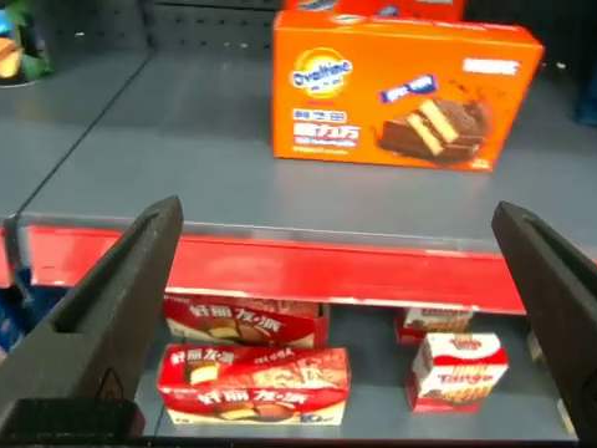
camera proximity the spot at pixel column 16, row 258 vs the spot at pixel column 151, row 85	the spot at pixel column 16, row 258
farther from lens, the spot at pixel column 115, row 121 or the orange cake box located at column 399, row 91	the spot at pixel column 115, row 121
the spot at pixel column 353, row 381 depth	608 millimetres
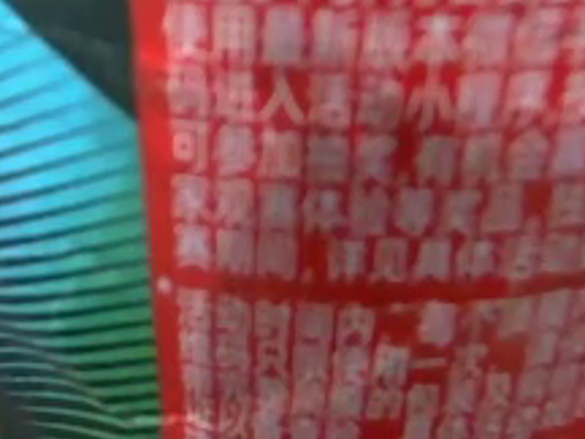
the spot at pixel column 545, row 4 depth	41 millimetres
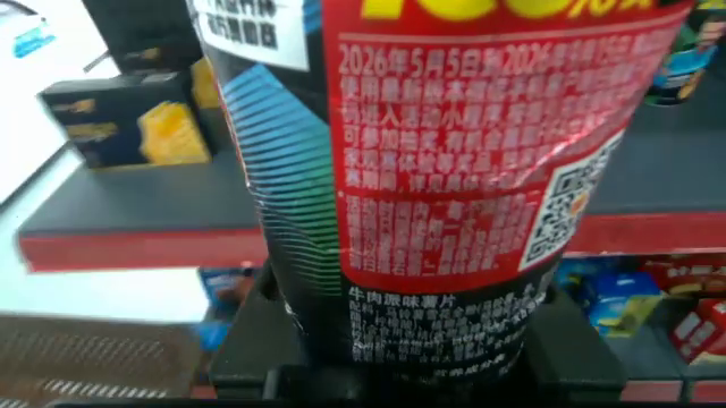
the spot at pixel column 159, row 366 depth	315 millimetres
